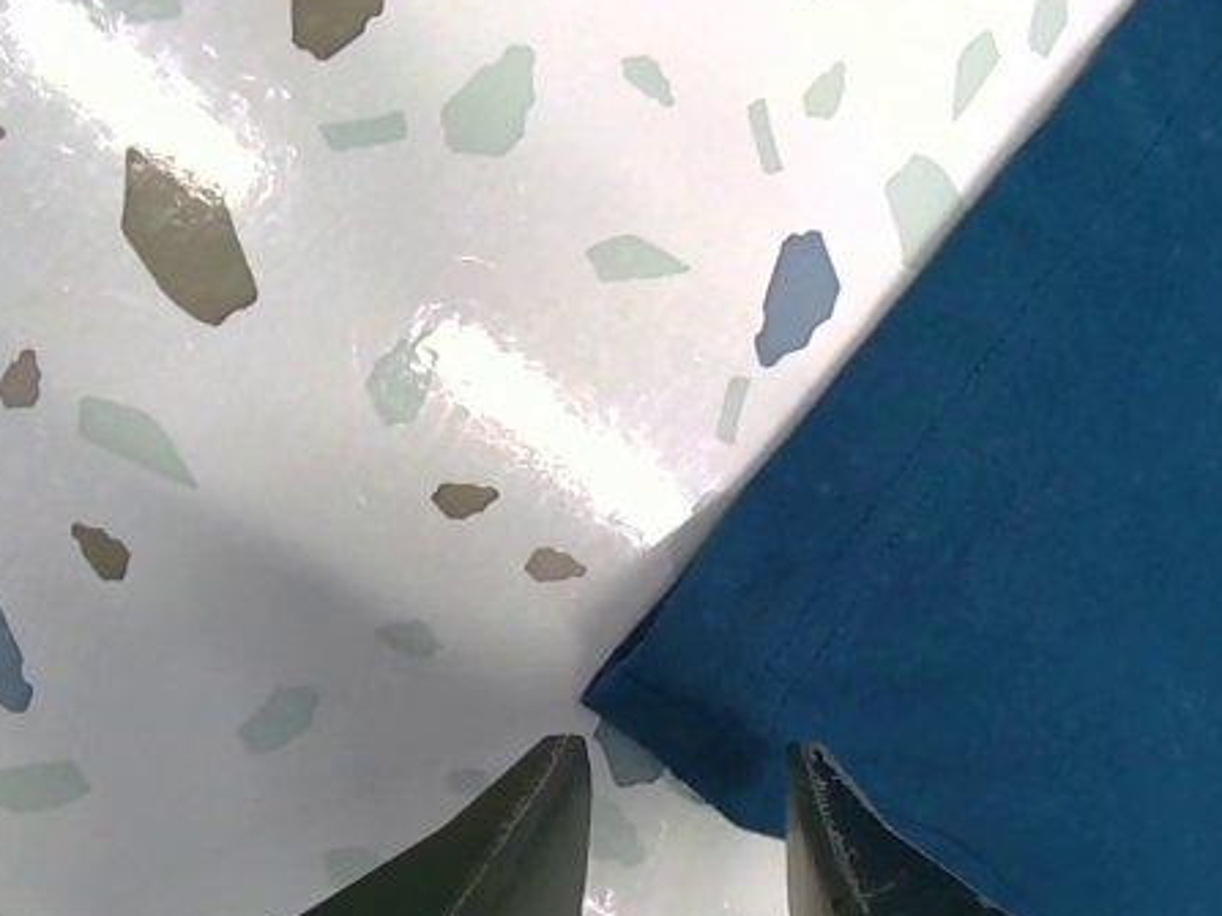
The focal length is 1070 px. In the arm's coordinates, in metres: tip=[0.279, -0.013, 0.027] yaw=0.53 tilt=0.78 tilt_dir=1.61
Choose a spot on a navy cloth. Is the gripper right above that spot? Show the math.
Navy cloth: at (1171, 564)
Going straight down, the gripper lands at: (634, 725)
Offset right in the image ≈ 0.113 m
Offset up in the image ≈ 0.018 m
Image right, in the arm's axes = (cos(yaw), sin(yaw)) = (cos(0.53), sin(0.53)) = (0.863, 0.506)
Image up, in the arm's axes = (-sin(yaw), cos(yaw)) = (-0.506, 0.863)
Move = offset right × image right + offset up × image up = 0.113 × (0.863, 0.506) + 0.018 × (-0.506, 0.863) = (0.088, 0.073) m
Goal = tip + move = (0.279, -0.013) + (0.088, 0.073) = (0.367, 0.060) m
Length of the move = √(0.088² + 0.073²) = 0.114 m
Lined up (within 0.02 m)? 0.114 ≥ 0.02, so no
